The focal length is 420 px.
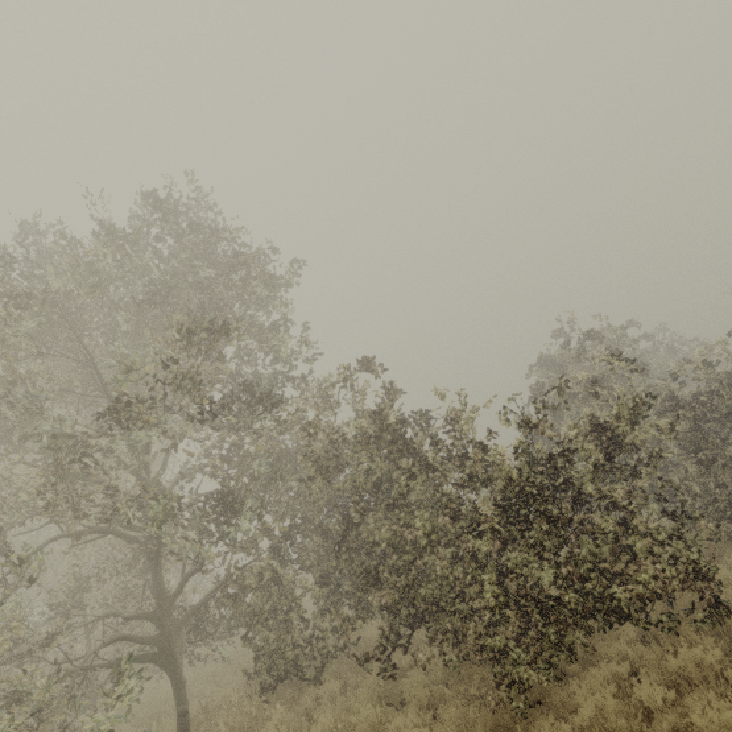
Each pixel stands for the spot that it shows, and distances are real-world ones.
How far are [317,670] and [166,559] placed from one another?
541 centimetres

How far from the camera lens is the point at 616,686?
5944 mm

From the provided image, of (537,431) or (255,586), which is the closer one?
(537,431)

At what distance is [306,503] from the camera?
1066cm

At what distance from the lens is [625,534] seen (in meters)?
6.48

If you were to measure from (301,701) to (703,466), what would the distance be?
9.78 metres

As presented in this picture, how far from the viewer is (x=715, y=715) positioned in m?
4.30

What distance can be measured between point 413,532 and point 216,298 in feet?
22.2

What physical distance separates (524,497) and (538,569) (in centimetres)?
102

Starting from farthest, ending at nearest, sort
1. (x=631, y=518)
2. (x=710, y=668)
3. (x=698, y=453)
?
(x=698, y=453), (x=631, y=518), (x=710, y=668)

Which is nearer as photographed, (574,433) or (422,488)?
(574,433)

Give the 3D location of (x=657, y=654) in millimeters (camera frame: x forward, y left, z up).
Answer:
(5872, -3910, -3887)

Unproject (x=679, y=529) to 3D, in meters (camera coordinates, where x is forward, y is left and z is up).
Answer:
(6.67, -4.81, -2.51)

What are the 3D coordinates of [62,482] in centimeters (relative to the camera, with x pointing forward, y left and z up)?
(655, 477, -182)

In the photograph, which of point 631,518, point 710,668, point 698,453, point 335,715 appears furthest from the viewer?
point 698,453

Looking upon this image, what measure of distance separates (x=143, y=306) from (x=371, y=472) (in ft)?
22.2

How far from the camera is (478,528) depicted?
20.1 feet

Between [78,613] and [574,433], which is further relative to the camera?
[78,613]

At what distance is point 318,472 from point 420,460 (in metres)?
1.92

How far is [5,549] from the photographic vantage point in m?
8.66

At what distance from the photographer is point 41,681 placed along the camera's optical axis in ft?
25.2

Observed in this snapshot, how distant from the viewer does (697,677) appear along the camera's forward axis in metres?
5.35

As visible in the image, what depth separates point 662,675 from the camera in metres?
5.82
